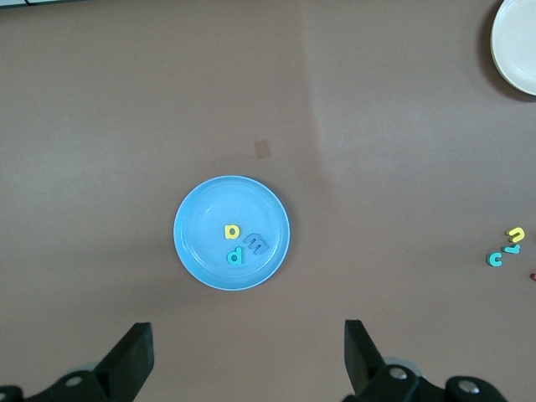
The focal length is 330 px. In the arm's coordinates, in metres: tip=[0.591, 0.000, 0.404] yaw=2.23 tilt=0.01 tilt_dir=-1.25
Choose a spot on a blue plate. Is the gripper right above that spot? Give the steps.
Blue plate: pixel (201, 222)
Going straight down, the gripper lands at: (268, 220)
Offset right in the picture ~ -0.116 m
Offset up in the picture ~ 0.000 m
Picture right, in the arm's axes = (cos(yaw), sin(yaw)) = (cos(2.23), sin(2.23)) = (-0.612, 0.790)
Picture up, in the arm's axes = (-sin(yaw), cos(yaw)) = (-0.790, -0.612)
Move = offset right * picture right + offset up * picture up = -0.116 * (-0.612, 0.790) + 0.000 * (-0.790, -0.612) = (0.071, -0.092) m
Target = tip + move = (0.591, 0.000) + (0.071, -0.092) = (0.662, -0.092) m
Length of the move = sqrt(0.071**2 + (-0.092)**2) = 0.116 m
Lined up (within 0.02 m)? 0.116 >= 0.02, so no
